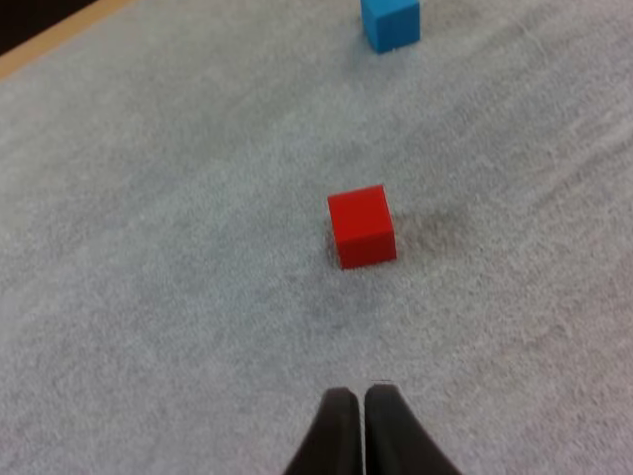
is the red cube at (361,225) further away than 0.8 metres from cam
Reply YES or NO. NO.
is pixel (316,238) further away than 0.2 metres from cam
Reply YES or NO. YES.
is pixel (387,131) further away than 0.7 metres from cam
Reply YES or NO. NO.
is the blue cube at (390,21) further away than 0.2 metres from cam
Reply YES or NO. YES.
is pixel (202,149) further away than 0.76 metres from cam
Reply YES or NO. NO.
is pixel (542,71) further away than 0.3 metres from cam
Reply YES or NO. YES.
